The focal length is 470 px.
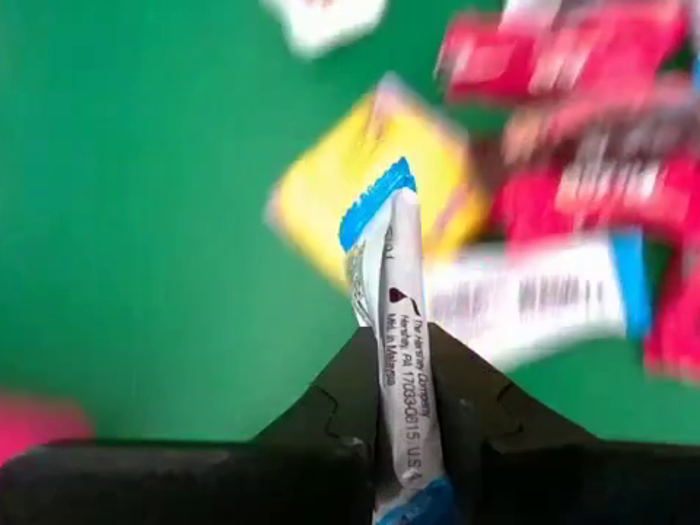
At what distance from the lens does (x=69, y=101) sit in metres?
0.236

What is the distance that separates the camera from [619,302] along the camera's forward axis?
0.569 feet

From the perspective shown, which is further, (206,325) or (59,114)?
(59,114)

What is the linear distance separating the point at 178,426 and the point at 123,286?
0.070 metres

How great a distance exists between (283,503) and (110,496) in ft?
0.046

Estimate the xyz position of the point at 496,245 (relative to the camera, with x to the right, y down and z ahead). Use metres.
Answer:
(0.058, -0.007, 0.192)

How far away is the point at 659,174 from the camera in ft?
0.556

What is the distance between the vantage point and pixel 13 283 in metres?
0.225

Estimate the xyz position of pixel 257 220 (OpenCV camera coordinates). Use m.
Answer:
(-0.042, -0.019, 0.213)

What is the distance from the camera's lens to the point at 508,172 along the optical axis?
17.9cm

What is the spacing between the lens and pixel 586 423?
184 millimetres

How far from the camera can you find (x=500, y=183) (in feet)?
0.589

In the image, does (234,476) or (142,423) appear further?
(142,423)

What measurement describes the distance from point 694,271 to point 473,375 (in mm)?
140

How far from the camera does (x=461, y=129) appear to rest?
0.207m

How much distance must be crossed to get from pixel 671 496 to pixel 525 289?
0.480 feet

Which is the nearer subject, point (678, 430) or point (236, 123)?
point (678, 430)

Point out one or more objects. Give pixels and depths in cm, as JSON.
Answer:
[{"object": "blue-white candy bar", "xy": [398, 305], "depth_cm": 9.8}]
